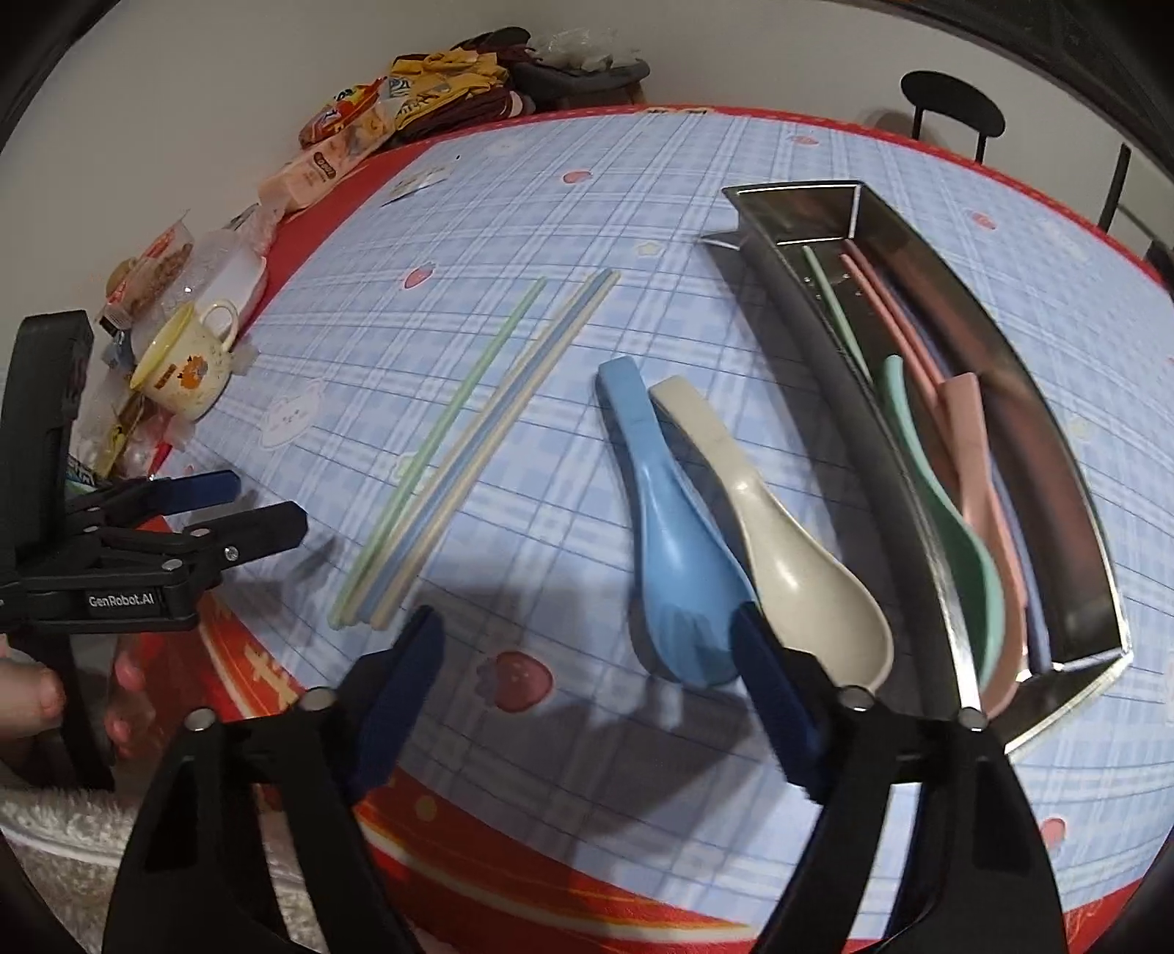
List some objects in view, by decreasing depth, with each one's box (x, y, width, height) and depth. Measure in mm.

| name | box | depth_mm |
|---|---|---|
| pink chopstick | [842, 239, 103, 149] | 201 |
| green chopstick | [328, 278, 219, 352] | 187 |
| pink chopstick | [840, 254, 118, 242] | 162 |
| blue spoon | [598, 357, 158, 329] | 146 |
| beige spoon | [650, 376, 244, 315] | 134 |

